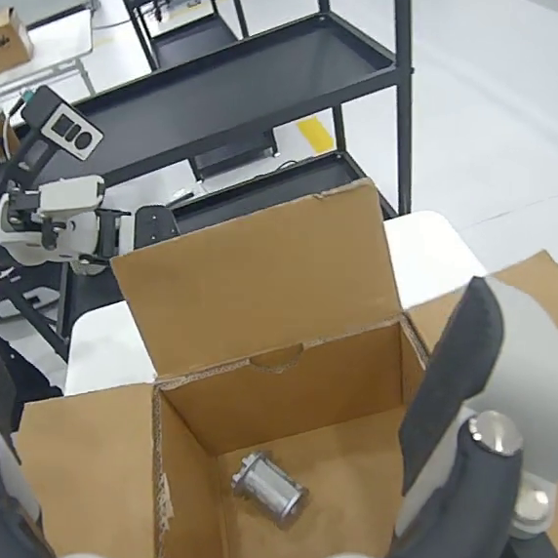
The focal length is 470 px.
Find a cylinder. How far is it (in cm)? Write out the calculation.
Location: (269, 489)
Edges: (239, 465), (301, 509)
Apparent size = √((301 − 239)² + (509 − 465)²) = 76 px
Real size ≈ 7.0 cm
Distance = focal length × real size / apparent size = 470 × 7.0 / 76 = 43.3 cm
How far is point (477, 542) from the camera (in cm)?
6.1
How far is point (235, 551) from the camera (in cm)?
44.6
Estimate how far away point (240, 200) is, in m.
1.001
